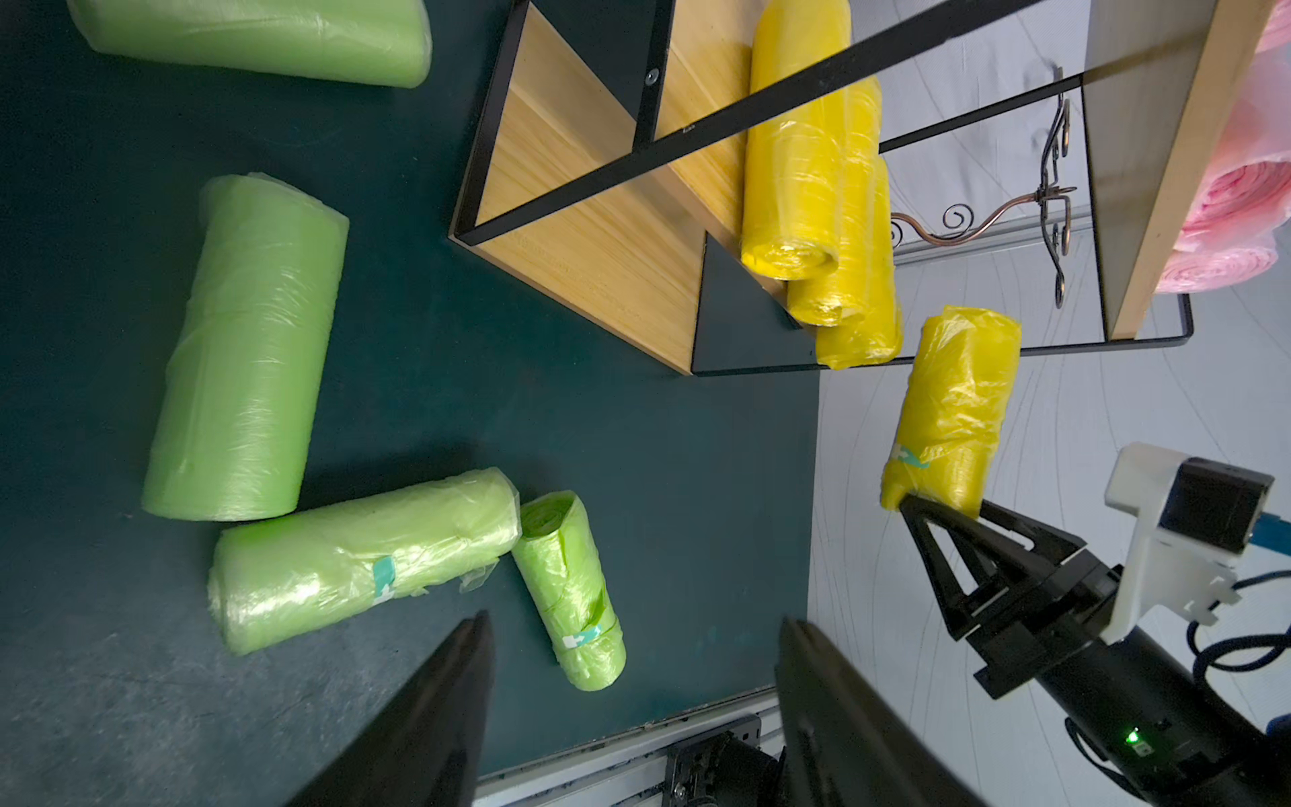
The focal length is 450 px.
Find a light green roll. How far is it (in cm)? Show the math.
Location: (244, 371)
Opposite edges: (215, 520), (281, 183)
Size in the image = sqrt((281 - 215)^2 + (520 - 183)^2) = 343 px
Physical size: about 13.7 cm
Distance from the camera = focal length * physical size / size in the image = 450 * 13.7 / 343 = 18.0 cm
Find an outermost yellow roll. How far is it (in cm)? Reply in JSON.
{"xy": [970, 346], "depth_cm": 28.8}
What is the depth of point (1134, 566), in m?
0.22
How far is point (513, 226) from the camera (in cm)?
26.0
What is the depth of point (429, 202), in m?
0.29
